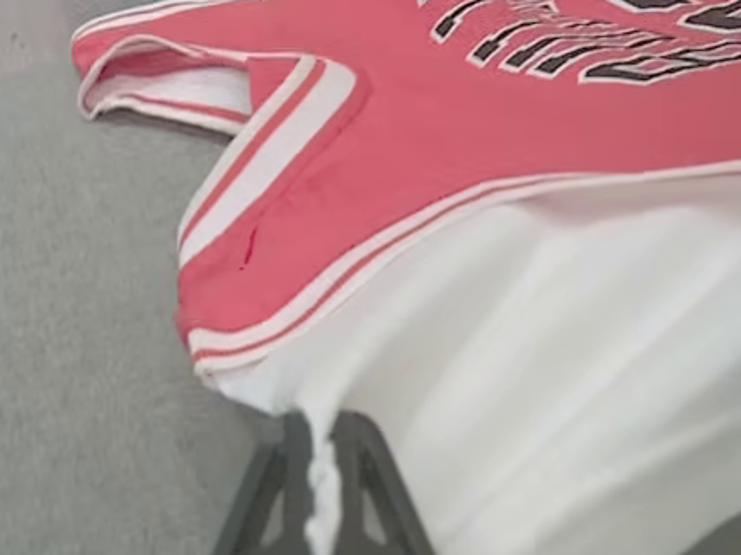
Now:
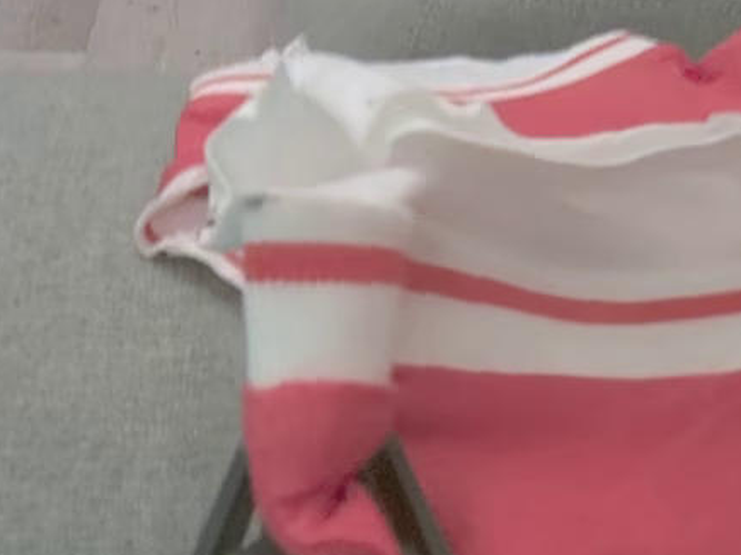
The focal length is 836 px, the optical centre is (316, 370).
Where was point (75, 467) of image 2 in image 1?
[150, 331]
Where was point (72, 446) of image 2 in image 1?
[142, 321]
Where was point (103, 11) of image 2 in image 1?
out of view
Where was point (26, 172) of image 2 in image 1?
[5, 166]
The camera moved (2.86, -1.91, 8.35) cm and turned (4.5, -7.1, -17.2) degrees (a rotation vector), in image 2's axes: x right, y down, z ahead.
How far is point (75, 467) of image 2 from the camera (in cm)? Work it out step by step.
In image 1: (150, 331)
Lens distortion: small
With the camera's turn undone = (150, 331) rotated by (-4.5, 7.1, 17.2) degrees = (263, 365)
Shift in x = 263 - 75 = 188 px
Pixels from centre = 263 - 316 = -53 px
Depth = (focal length · move right - pixels from centre · move ahead) / shift = (836 · 2.86 - (-53) · 8.35) / 188 = (2390.96 - (-442.55)) / 188 = 2833.51 / 188 = 15.1 cm
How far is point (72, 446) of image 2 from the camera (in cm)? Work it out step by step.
In image 1: (142, 321)
Lens distortion: small
With the camera's turn undone = (142, 321) rotated by (-4.5, 7.1, 17.2) degrees = (259, 353)
Shift in x = 259 - 72 = 187 px
Pixels from centre = 259 - 316 = -57 px
Depth = (focal length · move right - pixels from centre · move ahead) / shift = (836 · 2.86 - (-57) · 8.35) / 187 = (2390.96 - (-475.95)) / 187 = 2866.91 / 187 = 15.3 cm
